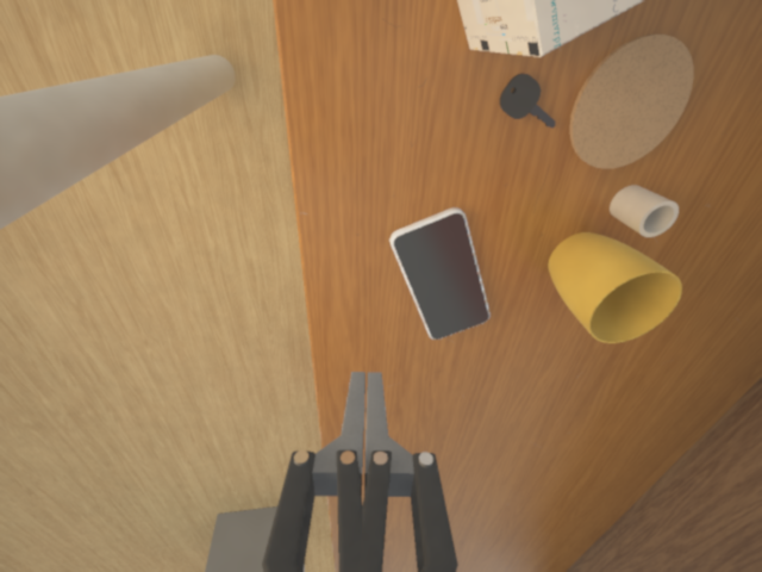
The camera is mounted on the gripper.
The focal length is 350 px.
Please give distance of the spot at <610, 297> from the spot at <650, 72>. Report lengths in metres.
0.191m.
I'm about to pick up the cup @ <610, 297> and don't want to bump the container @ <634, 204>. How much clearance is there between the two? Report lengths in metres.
0.013m.
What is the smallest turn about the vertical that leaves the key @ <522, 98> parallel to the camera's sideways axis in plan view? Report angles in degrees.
33°.
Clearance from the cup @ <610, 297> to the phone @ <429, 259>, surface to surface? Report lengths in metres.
0.066m.
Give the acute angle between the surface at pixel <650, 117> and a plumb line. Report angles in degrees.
90°.
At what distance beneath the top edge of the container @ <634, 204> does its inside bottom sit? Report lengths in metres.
0.032m.
